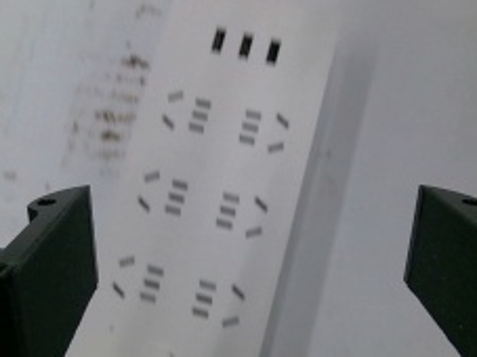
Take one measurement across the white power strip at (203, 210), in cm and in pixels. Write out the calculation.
Real span ≈ 8.3 cm
Edge pixels: (120, 188), (288, 233)
Span in pixels = √((288 - 120)² + (233 - 188)²) = 174 px
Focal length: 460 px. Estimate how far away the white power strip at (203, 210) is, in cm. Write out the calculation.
Depth = focal length × real span / span in pixels = 460 × 8.3 / 174 = 21.9 cm
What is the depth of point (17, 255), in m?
0.076
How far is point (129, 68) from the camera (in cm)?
26.1
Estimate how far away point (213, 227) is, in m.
0.214
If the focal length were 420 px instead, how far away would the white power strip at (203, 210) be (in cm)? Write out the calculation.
Depth = focal length × real span / span in pixels = 420 × 8.3 / 174 = 20.0 cm
